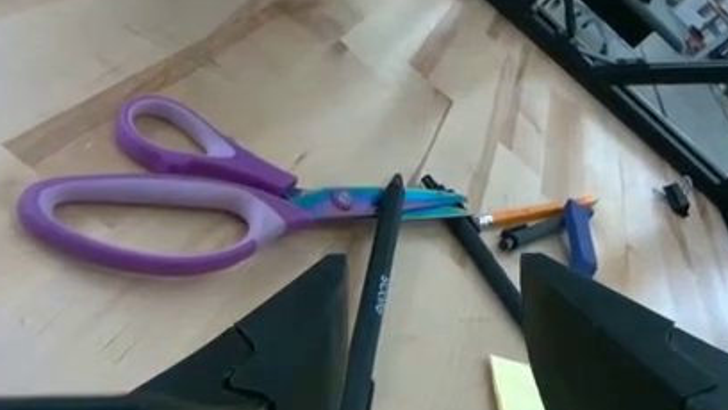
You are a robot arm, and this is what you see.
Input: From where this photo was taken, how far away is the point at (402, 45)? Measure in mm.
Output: 426
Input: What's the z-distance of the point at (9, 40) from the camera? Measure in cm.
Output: 22.2
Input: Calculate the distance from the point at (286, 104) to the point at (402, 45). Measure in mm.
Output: 159
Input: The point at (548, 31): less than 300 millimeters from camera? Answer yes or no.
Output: No
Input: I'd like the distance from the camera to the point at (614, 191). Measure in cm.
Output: 49.7
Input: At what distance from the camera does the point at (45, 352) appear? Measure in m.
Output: 0.166
